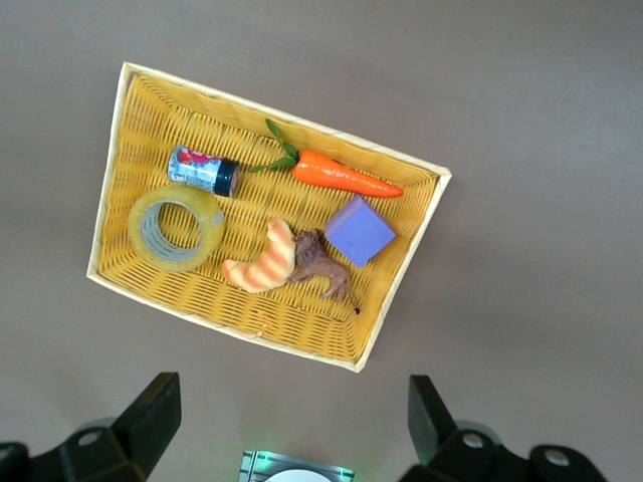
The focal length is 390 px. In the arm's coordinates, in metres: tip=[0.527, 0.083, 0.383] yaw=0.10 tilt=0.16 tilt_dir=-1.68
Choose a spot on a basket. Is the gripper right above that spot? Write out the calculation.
Basket: at (111, 181)
Spot straight below the gripper: (322, 210)
Gap right in the picture ≈ -0.254 m
Gap up in the picture ≈ 0.049 m
Picture right, in the arm's axes = (cos(yaw), sin(yaw)) = (cos(0.10), sin(0.10)) = (0.995, 0.100)
Picture up, in the arm's axes = (-sin(yaw), cos(yaw)) = (-0.100, 0.995)
Move = gap right × picture right + gap up × picture up = -0.254 × (0.995, 0.100) + 0.049 × (-0.100, 0.995) = (-0.258, 0.023) m
Goal = tip + move = (0.527, 0.083) + (-0.258, 0.023) = (0.269, 0.106) m
Distance to move = √((-0.258)² + 0.023²) = 0.259 m
Lined up (within 0.02 m)? 0.259 ≥ 0.02, so no
